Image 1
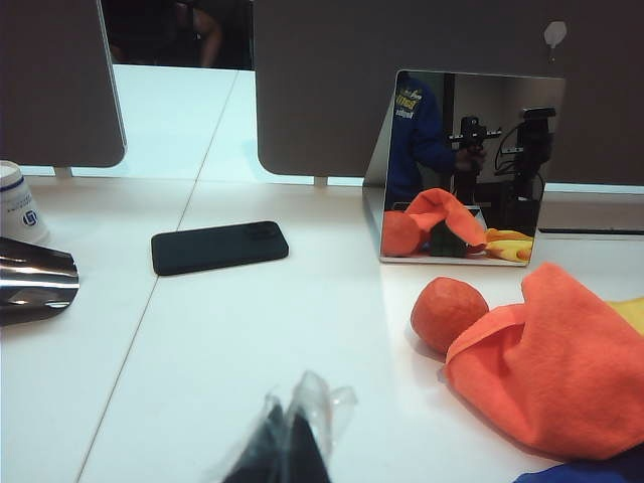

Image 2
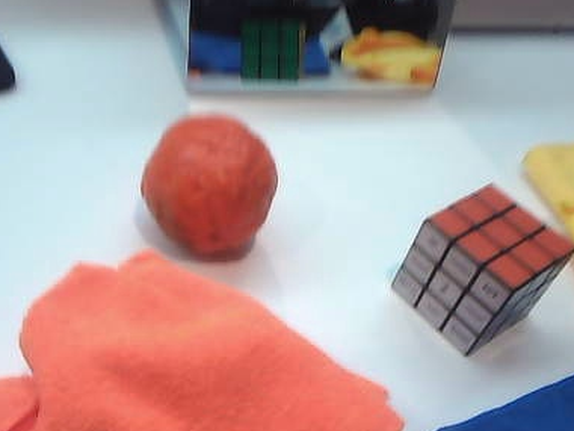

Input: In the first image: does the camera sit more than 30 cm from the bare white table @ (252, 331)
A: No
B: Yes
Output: B
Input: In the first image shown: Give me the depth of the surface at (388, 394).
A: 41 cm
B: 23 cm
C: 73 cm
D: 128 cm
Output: A
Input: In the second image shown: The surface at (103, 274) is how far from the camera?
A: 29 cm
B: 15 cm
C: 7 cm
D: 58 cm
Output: A
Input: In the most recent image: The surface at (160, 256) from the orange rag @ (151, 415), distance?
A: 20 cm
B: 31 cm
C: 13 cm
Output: C
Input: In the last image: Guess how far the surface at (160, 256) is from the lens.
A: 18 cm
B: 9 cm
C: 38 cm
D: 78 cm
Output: C
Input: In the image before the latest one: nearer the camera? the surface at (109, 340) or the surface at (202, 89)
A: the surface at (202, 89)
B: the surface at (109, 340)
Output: B
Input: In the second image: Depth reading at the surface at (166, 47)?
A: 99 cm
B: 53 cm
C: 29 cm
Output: B
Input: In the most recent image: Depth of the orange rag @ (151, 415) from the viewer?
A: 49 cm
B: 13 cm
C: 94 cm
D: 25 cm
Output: D
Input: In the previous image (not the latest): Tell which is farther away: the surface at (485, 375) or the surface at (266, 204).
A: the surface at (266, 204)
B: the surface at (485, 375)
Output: A
